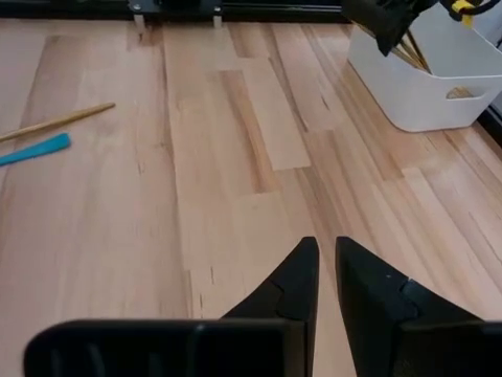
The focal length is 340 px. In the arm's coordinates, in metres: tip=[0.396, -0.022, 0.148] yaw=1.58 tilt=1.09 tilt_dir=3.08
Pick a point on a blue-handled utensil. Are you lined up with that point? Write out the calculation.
Blue-handled utensil: at (58, 142)
Going straight down, the gripper lands at: (280, 373)
Error right in the picture ≈ -0.219 m
Error up in the picture ≈ 0.185 m
Picture right, in the arm's axes = (cos(yaw), sin(yaw)) = (cos(1.58), sin(1.58)) = (-0.009, 1.000)
Picture up, in the arm's axes = (-sin(yaw), cos(yaw)) = (-1.000, -0.009)
Move = error right · picture right + error up · picture up = -0.219 · (-0.009, 1.000) + 0.185 · (-1.000, -0.009) = (-0.183, -0.221) m
Target = tip + move = (0.396, -0.022) + (-0.183, -0.221) = (0.213, -0.243) m
Distance to move = √((-0.183)² + (-0.221)²) = 0.287 m
Lined up (within 0.02 m)? 0.287 ≥ 0.02, so no
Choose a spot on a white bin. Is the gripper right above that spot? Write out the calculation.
White bin: at (470, 66)
Going straight down, the gripper lands at: (280, 373)
Error right in the picture ≈ 0.213 m
Error up in the picture ≈ 0.331 m
Picture right, in the arm's axes = (cos(yaw), sin(yaw)) = (cos(1.58), sin(1.58)) = (-0.009, 1.000)
Picture up, in the arm's axes = (-sin(yaw), cos(yaw)) = (-1.000, -0.009)
Move = error right · picture right + error up · picture up = 0.213 · (-0.009, 1.000) + 0.331 · (-1.000, -0.009) = (-0.333, 0.210) m
Target = tip + move = (0.396, -0.022) + (-0.333, 0.210) = (0.063, 0.188) m
Distance to move = √((-0.333)² + 0.210²) = 0.394 m
Lined up (within 0.02 m)? 0.394 ≥ 0.02, so no
